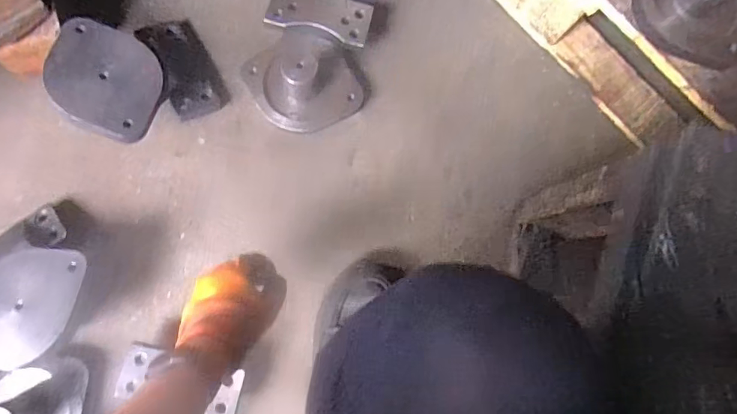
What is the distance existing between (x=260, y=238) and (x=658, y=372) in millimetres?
474

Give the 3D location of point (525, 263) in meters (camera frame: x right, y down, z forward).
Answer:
(0.200, 0.073, 0.630)

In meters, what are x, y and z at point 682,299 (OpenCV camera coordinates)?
(0.238, 0.070, 0.380)

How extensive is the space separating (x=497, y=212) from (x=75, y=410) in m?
0.614

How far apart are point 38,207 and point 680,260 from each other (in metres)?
0.714

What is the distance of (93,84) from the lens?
573 mm

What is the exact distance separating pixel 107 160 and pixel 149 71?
0.459 feet

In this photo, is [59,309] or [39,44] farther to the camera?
[39,44]

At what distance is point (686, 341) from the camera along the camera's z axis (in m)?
0.380

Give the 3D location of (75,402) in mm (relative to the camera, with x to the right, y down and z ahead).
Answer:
(-363, 242, 574)

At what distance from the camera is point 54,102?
1.816ft

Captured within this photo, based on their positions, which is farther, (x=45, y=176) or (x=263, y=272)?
(x=45, y=176)

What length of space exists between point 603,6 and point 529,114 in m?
0.171

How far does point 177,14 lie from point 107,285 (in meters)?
0.404

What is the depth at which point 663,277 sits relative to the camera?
1.251 ft

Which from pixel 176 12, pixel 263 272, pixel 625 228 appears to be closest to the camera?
pixel 625 228

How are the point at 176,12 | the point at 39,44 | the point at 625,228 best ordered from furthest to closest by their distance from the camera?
the point at 176,12, the point at 39,44, the point at 625,228

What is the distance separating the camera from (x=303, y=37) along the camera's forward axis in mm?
673

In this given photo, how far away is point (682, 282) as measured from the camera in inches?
14.94

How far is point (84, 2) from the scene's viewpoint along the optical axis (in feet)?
2.306

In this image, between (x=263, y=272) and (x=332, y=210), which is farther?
(x=332, y=210)

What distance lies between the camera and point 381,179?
0.681 m

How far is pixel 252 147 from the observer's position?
67.4cm
